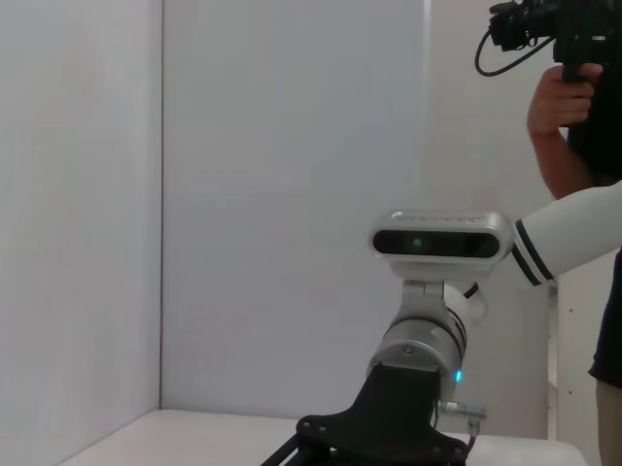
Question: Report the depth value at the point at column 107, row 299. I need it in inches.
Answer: The point at column 107, row 299 sits about 29.9 inches away.

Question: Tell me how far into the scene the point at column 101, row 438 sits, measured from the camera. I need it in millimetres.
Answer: 751 millimetres or so.

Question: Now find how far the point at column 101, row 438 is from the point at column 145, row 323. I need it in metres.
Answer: approx 0.167 metres

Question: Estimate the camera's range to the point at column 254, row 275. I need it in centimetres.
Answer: The point at column 254, row 275 sits about 86.6 centimetres away.

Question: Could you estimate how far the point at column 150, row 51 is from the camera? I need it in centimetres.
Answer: About 86.3 centimetres.

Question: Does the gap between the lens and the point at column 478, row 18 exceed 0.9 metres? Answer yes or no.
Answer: yes

